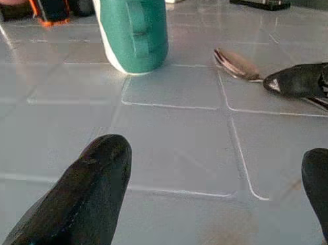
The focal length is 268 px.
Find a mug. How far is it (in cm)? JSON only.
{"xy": [132, 26], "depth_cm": 27.8}
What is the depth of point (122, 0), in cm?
26.3
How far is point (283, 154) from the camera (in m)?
0.204
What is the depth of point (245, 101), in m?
0.272
